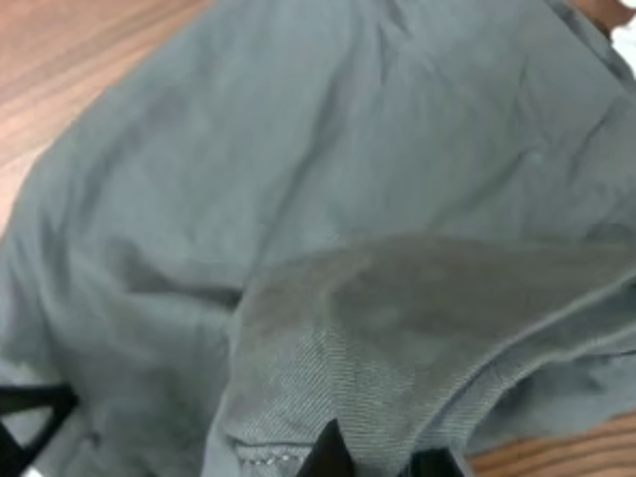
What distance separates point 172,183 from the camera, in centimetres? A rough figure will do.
39 centimetres
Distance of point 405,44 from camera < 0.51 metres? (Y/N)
Y
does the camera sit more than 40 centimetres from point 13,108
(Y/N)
Y
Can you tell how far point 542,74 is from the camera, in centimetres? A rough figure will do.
37 centimetres
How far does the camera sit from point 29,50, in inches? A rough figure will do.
20 inches
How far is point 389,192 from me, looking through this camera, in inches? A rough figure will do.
14 inches
